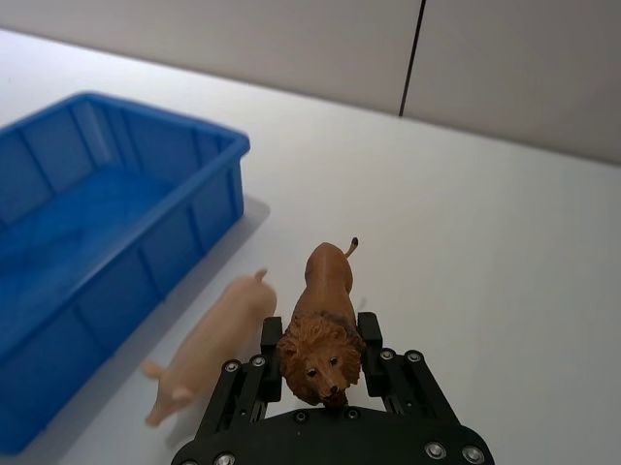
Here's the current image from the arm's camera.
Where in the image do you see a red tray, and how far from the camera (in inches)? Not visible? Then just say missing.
missing
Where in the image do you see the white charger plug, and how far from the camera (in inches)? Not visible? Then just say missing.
missing
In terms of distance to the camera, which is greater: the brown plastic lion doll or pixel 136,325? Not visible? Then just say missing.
pixel 136,325
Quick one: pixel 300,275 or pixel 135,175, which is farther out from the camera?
pixel 135,175
